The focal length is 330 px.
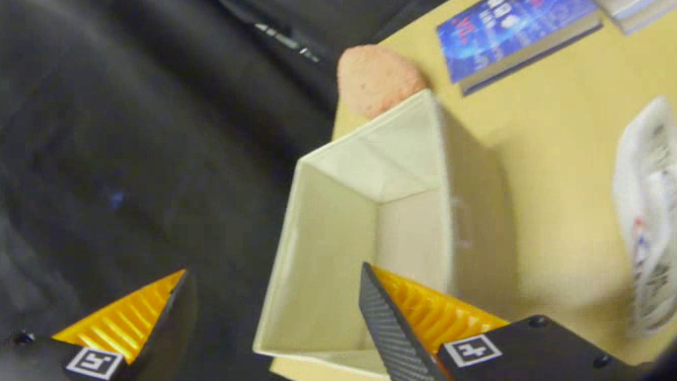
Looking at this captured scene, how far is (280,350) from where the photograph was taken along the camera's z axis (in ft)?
0.99

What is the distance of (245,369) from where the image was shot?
0.55m

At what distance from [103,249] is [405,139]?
0.52 metres

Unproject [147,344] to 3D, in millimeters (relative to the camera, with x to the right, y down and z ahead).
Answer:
(-53, 56, 78)

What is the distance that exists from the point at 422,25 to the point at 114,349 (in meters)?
0.75

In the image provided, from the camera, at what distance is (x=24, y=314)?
344 millimetres

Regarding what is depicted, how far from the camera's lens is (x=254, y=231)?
25.40 inches

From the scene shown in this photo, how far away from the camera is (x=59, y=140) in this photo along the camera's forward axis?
0.43 m

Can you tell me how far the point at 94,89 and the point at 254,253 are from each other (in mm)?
492

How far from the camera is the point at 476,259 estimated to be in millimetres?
236

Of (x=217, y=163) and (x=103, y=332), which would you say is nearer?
(x=103, y=332)

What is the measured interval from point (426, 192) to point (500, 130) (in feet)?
0.45

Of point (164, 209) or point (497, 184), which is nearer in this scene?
point (497, 184)

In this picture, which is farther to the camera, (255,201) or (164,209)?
(255,201)

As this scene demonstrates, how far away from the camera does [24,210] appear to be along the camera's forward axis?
0.38 meters

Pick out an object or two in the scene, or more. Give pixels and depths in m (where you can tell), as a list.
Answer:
- open storage box [375,226]: 0.458 m
- table [562,175]

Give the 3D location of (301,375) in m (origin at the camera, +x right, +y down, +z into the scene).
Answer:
(-0.038, 0.318, 0.422)

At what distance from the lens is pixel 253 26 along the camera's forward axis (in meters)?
0.75
